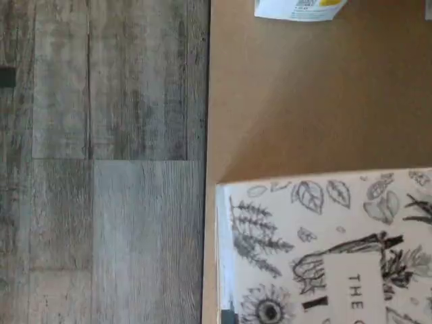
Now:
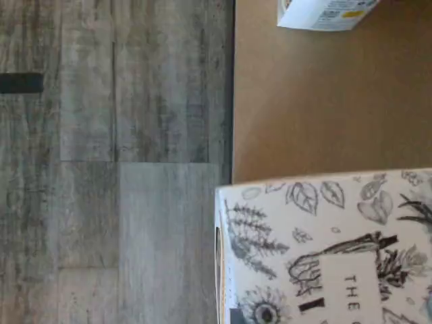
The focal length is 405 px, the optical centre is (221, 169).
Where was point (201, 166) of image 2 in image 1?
[179, 163]
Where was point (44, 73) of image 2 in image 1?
[17, 67]
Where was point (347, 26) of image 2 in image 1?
[327, 16]
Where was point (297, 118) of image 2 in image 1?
[274, 113]
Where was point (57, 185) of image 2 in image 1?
[28, 183]
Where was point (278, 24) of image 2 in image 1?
[255, 14]
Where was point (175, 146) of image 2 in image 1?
[153, 142]
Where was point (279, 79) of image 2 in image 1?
[256, 72]
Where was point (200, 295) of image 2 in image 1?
[178, 299]
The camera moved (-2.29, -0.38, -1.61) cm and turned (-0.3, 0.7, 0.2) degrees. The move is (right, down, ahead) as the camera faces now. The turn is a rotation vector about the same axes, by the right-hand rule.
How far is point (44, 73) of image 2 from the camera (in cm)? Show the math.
Same point in image 1: (17, 67)
Lens distortion: small
With the camera's turn undone = (17, 67) rotated by (0.3, -0.7, -0.2) degrees = (10, 65)
Disparity in x = 10 − 44 = -34 px
Pixels from centre = 10 − 221 = -211 px
Depth = (focal length × move right − pixels from centre × move ahead) / disparity = (405 × (-2.29) − (-211) × (-1.61)) / (-34) = (-927.45 − 339.71) / (-34) = -1267.16 / (-34) = 37.3 cm
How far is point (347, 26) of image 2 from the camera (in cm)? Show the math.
Same point in image 1: (327, 16)
Lens distortion: small
With the camera's turn undone = (327, 16) rotated by (0.3, -0.7, -0.2) degrees = (321, 14)
Disparity in x = 321 − 347 = -26 px
Pixels from centre = 321 − 221 = 100 px
Depth = (focal length × move right − pixels from centre × move ahead) / disparity = (405 × (-2.29) − 100 × (-1.61)) / (-26) = (-927.45 − (-161)) / (-26) = -766.45 / (-26) = 29.5 cm
